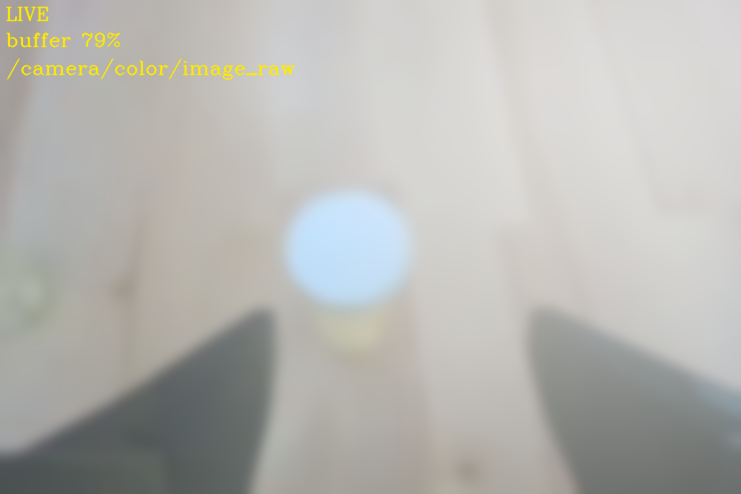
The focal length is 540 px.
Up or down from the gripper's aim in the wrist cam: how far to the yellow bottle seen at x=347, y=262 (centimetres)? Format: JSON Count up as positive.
{"up_cm": 1.3}
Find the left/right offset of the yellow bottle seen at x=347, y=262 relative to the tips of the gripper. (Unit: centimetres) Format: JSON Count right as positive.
{"right_cm": -1.4}
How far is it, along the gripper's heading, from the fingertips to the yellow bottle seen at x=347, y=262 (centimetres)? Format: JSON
{"result_cm": 0.8}
